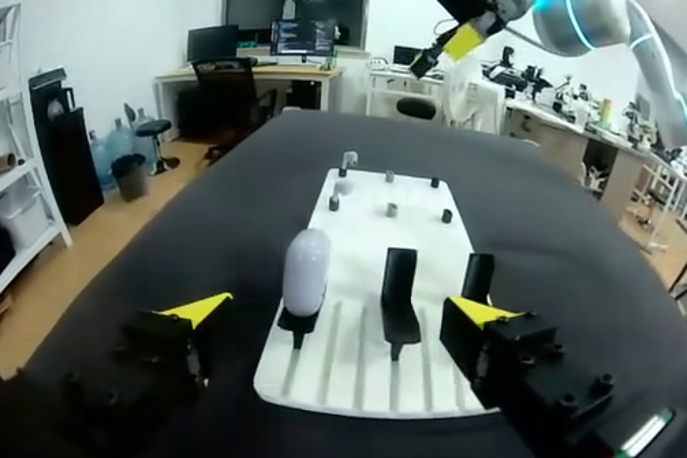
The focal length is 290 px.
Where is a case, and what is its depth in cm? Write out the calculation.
Location: (306, 270)
Edge pixels: (284, 270), (327, 275)
Apparent size = √((327 - 284)² + (275 - 270)²) = 43 px
Actual size ≈ 2.5 cm
Distance from the camera = focal length × actual size / apparent size = 290 × 2.5 / 43 = 16.9 cm
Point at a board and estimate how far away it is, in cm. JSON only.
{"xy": [358, 386], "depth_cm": 13.4}
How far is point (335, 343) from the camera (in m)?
0.159
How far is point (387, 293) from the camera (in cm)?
18.0
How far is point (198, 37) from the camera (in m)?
2.264
